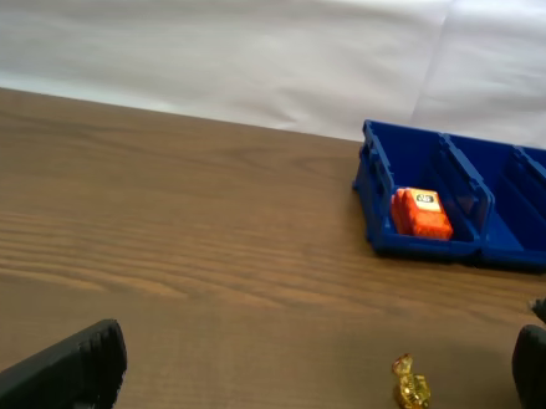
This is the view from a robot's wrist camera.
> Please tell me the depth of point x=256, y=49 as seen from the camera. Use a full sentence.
From the lens, point x=256, y=49 is about 0.549 m away.
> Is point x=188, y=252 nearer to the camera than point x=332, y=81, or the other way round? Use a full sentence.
Of point x=332, y=81 and point x=188, y=252, the lower depth value goes to point x=188, y=252.
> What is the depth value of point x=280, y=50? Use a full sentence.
Point x=280, y=50 appears at a camera distance of 0.546 m.
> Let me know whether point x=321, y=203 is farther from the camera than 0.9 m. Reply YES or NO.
NO
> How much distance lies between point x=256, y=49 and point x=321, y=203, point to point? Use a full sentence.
The distance from point x=256, y=49 to point x=321, y=203 is 0.240 m.
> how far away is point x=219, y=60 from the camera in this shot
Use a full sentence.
The camera is separated from point x=219, y=60 by 0.563 m.
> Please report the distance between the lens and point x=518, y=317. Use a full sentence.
The photo places point x=518, y=317 at a depth of 0.345 m.
